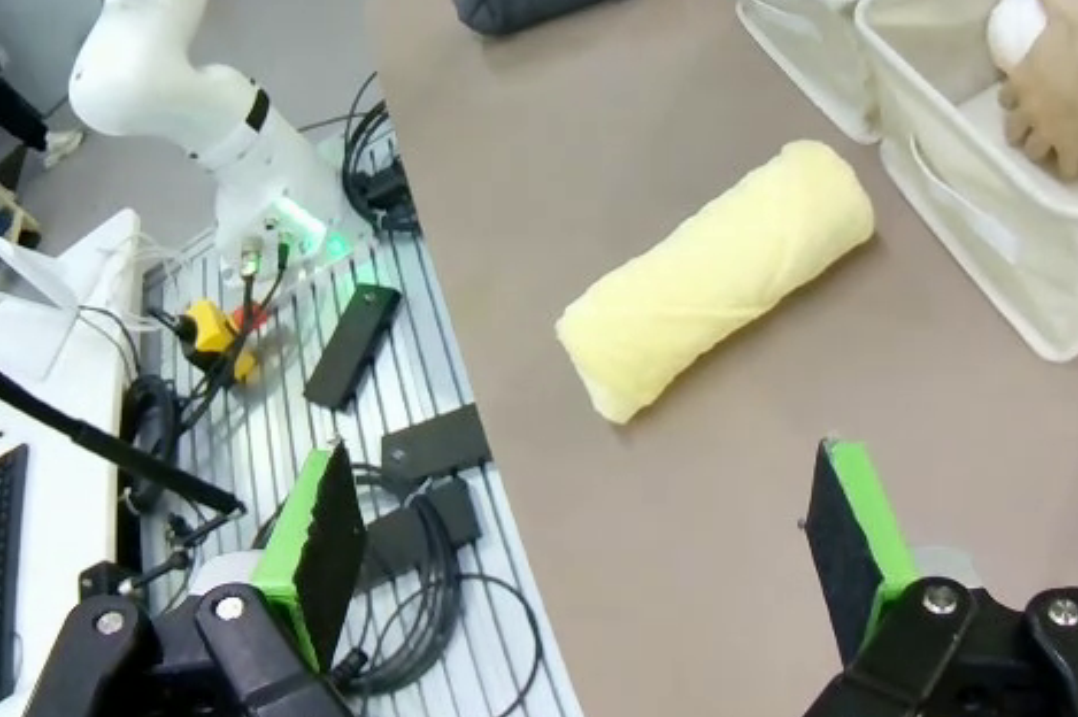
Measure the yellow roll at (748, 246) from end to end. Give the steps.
True size ≈ 21.8 cm
Endpoints: (580, 375), (851, 169)
Apparent size = √((851 - 580)² + (375 - 169)²) = 340 px
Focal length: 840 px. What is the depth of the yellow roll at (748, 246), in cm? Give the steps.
Distance = focal length × true size / apparent size = 840 × 21.8 / 340 = 53.9 cm
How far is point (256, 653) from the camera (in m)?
0.09
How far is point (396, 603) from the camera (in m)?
0.70
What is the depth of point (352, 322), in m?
0.91
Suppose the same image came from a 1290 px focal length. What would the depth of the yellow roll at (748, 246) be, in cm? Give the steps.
Distance = focal length × true size / apparent size = 1290 × 21.8 / 340 = 82.7 cm
